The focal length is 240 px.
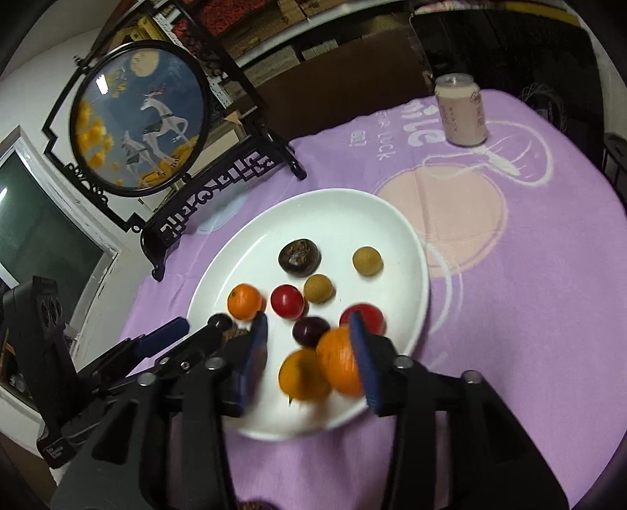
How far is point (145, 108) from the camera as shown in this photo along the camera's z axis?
28.4cm

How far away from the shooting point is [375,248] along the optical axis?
0.715ft

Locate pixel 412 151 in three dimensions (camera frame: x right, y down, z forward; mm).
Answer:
(142, -147, 293)

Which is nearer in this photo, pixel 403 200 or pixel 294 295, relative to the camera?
pixel 294 295

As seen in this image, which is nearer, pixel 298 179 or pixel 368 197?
pixel 368 197

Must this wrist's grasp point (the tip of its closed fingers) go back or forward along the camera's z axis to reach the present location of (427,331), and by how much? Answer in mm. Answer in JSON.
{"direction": "forward", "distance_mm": 28}

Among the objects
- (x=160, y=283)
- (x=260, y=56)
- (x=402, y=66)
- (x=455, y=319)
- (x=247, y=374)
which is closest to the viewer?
(x=247, y=374)

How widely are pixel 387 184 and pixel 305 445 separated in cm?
28.4

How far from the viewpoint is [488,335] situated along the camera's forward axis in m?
0.13

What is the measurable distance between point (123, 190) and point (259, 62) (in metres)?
0.86

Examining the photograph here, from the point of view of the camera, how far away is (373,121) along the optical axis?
1.302ft

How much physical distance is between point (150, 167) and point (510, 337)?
1.806 feet

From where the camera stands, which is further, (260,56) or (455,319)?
(260,56)

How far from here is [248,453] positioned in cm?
15.5

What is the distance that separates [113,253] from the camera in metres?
1.06

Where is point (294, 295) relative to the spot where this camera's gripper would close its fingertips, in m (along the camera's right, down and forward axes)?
(-0.015, -0.003, 0.076)

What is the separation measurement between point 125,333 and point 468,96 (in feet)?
2.38

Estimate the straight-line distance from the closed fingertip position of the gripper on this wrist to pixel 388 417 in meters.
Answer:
0.09

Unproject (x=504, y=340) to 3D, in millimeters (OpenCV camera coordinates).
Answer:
(133, 58, 118)

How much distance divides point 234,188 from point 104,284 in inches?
43.53

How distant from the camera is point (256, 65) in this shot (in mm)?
809

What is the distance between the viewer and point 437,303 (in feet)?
0.54

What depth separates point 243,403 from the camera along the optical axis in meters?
0.07

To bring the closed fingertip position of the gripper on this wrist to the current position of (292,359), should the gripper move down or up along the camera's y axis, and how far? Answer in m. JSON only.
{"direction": "down", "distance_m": 0.034}

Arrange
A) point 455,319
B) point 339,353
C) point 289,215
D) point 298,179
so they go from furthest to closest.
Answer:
point 298,179
point 289,215
point 455,319
point 339,353

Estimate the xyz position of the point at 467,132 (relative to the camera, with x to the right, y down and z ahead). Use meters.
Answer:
(0.199, -0.157, 0.228)
